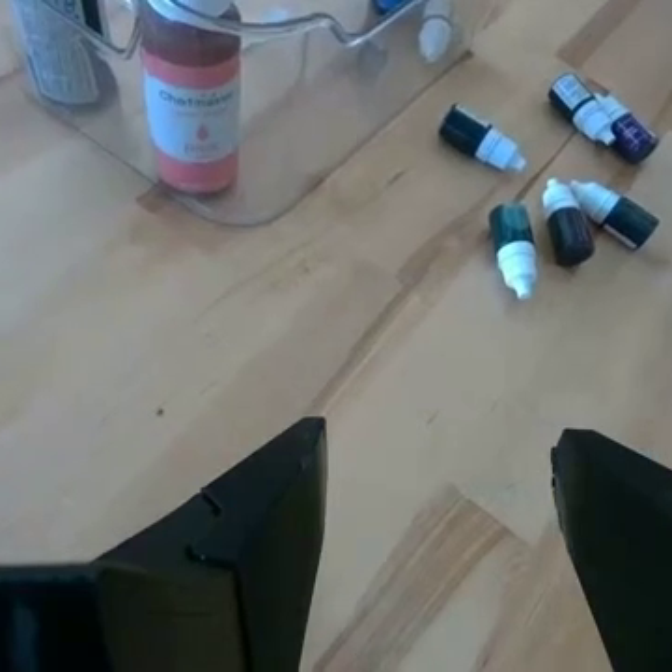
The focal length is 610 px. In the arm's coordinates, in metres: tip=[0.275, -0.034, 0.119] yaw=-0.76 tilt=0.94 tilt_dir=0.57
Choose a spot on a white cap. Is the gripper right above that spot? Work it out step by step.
White cap: pixel (518, 254)
Where the gripper would land: (317, 571)
Gap right in the image: about 0.079 m
Gap up in the image: about 0.136 m
Image right, in the arm's axes = (cos(yaw), sin(yaw)) = (cos(-0.76), sin(-0.76)) = (0.725, -0.689)
Image up, in the arm's axes = (-sin(yaw), cos(yaw)) = (0.689, 0.725)
Move = gap right * image right + gap up * image up = 0.079 * (0.725, -0.689) + 0.136 * (0.689, 0.725) = (0.151, 0.044) m
New position = tip + move = (0.275, -0.034) + (0.151, 0.044) = (0.426, 0.010) m
Length of the move = sqrt(0.151^2 + 0.044^2) = 0.157 m
Lined up (within 0.02 m)? 0.157 >= 0.02, so no
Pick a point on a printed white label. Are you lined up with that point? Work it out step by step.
Printed white label: pixel (193, 114)
Where the gripper would land: (317, 571)
Gap right in the image: about -0.067 m
Gap up in the image: about 0.152 m
Image right, in the arm's axes = (cos(yaw), sin(yaw)) = (cos(-0.76), sin(-0.76)) = (0.725, -0.689)
Image up, in the arm's axes = (-sin(yaw), cos(yaw)) = (0.689, 0.725)
Move = gap right * image right + gap up * image up = -0.067 * (0.725, -0.689) + 0.152 * (0.689, 0.725) = (0.056, 0.156) m
New position = tip + move = (0.275, -0.034) + (0.056, 0.156) = (0.331, 0.122) m
Length of the move = sqrt(0.056^2 + 0.156^2) = 0.166 m
Lined up (within 0.02 m)? 0.166 >= 0.02, so no
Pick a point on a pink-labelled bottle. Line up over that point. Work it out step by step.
Pink-labelled bottle: pixel (189, 53)
Where the gripper would land: (317, 571)
Gap right in the image: about -0.070 m
Gap up in the image: about 0.153 m
Image right, in the arm's axes = (cos(yaw), sin(yaw)) = (cos(-0.76), sin(-0.76)) = (0.725, -0.689)
Image up, in the arm's axes = (-sin(yaw), cos(yaw)) = (0.689, 0.725)
Move = gap right * image right + gap up * image up = -0.070 * (0.725, -0.689) + 0.153 * (0.689, 0.725) = (0.055, 0.159) m
New position = tip + move = (0.275, -0.034) + (0.055, 0.159) = (0.330, 0.125) m
Length of the move = sqrt(0.055^2 + 0.159^2) = 0.168 m
Lined up to begin with (within 0.02 m)? 0.168 >= 0.02, so no
